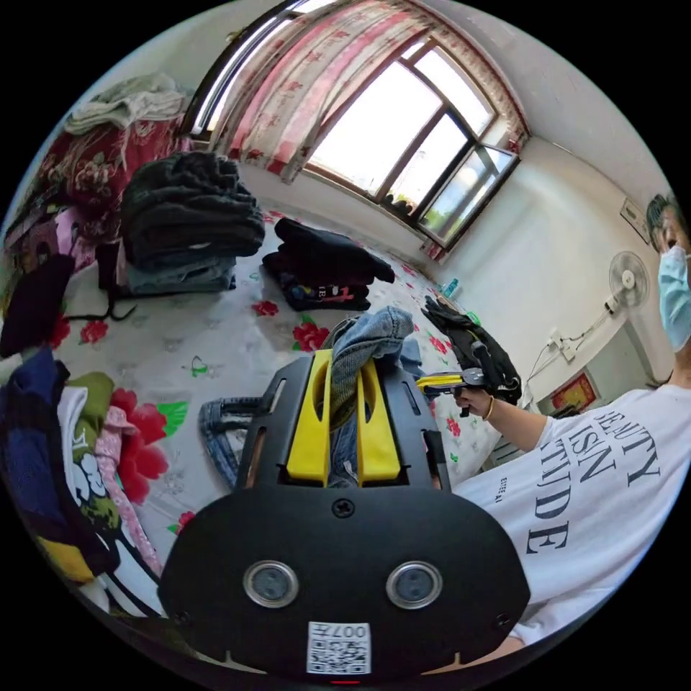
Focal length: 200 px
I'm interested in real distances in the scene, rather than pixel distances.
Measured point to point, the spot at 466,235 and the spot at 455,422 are 88 inches apart.
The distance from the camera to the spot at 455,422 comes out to 25 inches.
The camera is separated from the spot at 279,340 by 19 inches.
